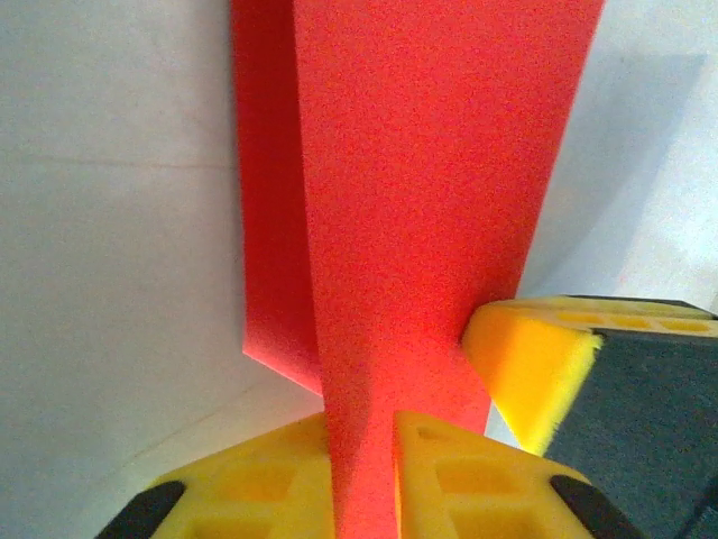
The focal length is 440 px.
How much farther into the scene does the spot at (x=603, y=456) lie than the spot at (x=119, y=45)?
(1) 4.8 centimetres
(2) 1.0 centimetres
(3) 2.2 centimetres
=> 1
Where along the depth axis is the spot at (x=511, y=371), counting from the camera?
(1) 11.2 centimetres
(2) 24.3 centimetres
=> 1
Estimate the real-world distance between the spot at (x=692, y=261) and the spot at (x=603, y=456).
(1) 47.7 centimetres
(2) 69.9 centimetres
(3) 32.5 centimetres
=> 3
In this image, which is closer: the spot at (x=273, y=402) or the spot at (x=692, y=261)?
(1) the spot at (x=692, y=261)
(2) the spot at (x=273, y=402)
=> 2
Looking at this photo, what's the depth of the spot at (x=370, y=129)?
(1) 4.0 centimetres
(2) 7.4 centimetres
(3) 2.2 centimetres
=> 2
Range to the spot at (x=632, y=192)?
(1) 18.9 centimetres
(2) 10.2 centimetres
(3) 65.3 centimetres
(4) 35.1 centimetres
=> 1
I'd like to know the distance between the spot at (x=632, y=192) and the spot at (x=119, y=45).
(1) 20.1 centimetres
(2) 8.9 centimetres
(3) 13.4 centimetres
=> 1
